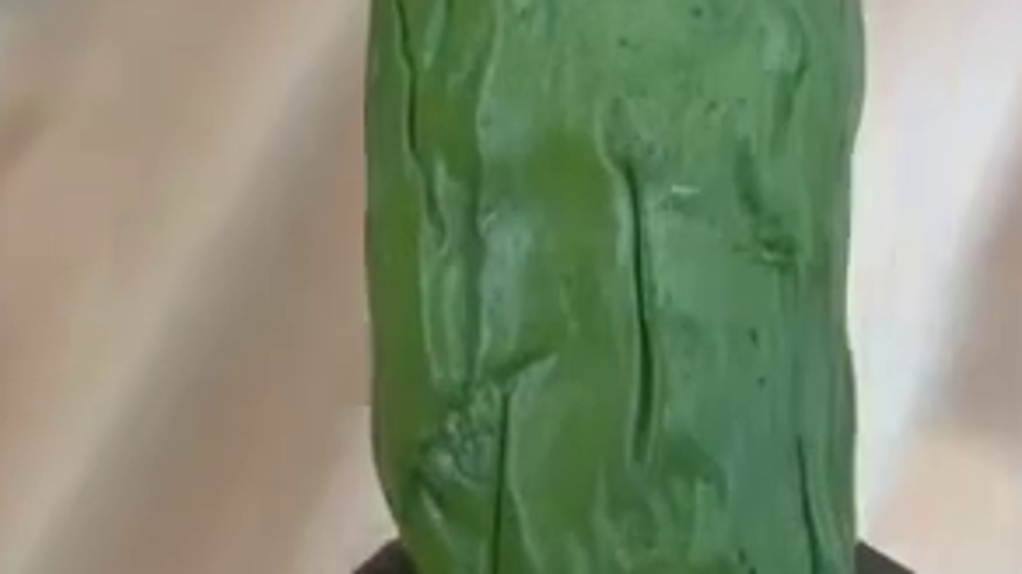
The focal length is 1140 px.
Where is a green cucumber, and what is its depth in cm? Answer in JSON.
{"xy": [617, 12], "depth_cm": 8.7}
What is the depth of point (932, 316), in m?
0.23
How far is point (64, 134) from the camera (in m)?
0.19
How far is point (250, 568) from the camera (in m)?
0.19
